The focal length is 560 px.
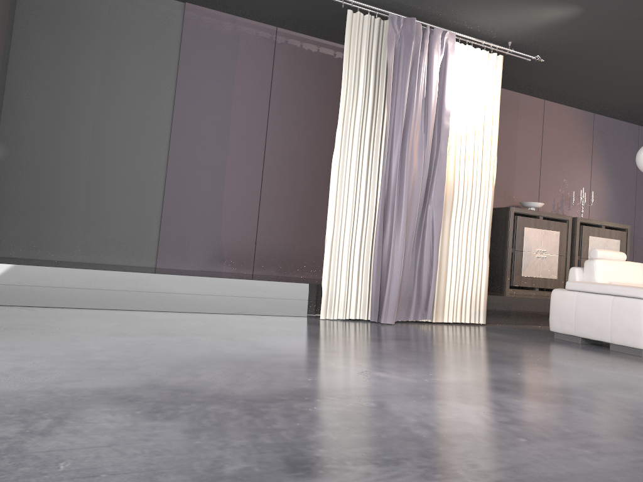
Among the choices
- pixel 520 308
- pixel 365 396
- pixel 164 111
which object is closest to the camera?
pixel 365 396

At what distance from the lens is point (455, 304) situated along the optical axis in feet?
18.2

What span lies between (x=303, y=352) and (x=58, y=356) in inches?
50.7

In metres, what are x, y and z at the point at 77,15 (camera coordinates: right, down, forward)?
(-2.30, -1.87, 5.24)

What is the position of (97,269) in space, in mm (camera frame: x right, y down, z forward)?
(-1738, 435, 4319)

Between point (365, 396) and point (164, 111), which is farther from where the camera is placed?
point (164, 111)

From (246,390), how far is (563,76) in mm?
6112

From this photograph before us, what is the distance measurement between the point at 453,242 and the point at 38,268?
12.2ft

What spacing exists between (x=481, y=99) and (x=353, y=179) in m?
1.76

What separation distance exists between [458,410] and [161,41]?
15.5ft

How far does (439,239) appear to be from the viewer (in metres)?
5.29

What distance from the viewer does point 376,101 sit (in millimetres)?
5240

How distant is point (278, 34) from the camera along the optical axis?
608cm

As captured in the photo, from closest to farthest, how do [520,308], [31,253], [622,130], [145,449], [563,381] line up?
[145,449], [563,381], [31,253], [520,308], [622,130]

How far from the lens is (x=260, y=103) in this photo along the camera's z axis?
5.97 meters

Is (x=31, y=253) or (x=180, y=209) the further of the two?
(x=180, y=209)

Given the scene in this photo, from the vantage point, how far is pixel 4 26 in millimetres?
4459

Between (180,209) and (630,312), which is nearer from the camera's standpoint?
(630,312)

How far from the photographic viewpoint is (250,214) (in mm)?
5879

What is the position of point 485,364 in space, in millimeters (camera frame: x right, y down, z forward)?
(973, 901, 3308)

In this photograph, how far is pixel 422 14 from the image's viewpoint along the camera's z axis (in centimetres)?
546

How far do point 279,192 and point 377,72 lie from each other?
5.45 feet

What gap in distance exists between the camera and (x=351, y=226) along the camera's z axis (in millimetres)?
5053
